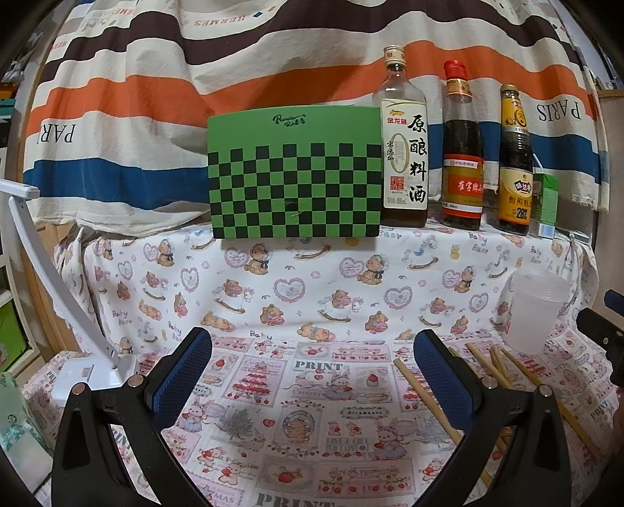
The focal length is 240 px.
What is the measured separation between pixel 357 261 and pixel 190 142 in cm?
26.9

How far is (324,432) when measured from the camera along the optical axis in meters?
0.166

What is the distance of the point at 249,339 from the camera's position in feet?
0.981

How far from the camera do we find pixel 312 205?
0.742 feet

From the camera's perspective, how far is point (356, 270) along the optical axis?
0.269 m

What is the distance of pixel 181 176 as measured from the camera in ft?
0.907

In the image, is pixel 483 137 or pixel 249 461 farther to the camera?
pixel 483 137

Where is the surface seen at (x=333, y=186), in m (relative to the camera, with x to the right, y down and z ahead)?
(0.021, -0.070, 0.219)

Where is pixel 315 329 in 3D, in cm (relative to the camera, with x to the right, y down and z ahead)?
(0.6, 8.8, 29.7)

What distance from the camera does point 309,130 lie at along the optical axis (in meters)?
0.200

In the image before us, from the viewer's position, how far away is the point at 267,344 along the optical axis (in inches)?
11.45

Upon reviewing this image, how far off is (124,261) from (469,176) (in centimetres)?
50.2

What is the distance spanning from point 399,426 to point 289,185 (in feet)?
0.806

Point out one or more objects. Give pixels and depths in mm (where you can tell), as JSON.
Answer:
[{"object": "small green carton", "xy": [548, 205]}, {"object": "translucent plastic cup", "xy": [534, 310]}, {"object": "green checkered box", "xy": [295, 176], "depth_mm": 216}]

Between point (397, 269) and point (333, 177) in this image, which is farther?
point (397, 269)

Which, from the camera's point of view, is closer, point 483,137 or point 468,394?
point 468,394

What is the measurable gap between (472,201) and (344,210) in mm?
189

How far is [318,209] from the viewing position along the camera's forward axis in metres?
0.227
